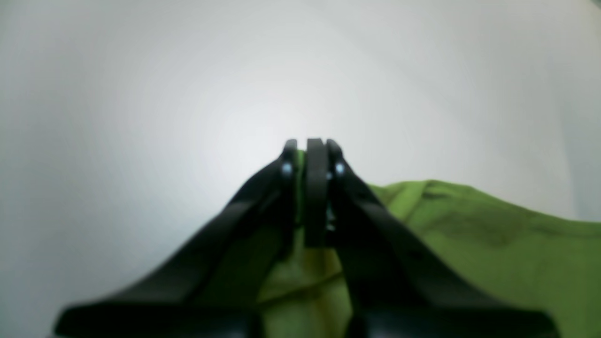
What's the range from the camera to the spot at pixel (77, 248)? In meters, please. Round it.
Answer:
Approximately 0.14 meters
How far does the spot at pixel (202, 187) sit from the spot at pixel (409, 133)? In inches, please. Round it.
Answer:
Approximately 6 inches
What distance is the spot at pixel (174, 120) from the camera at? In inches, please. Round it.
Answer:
Approximately 7 inches
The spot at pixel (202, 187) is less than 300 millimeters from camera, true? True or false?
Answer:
True
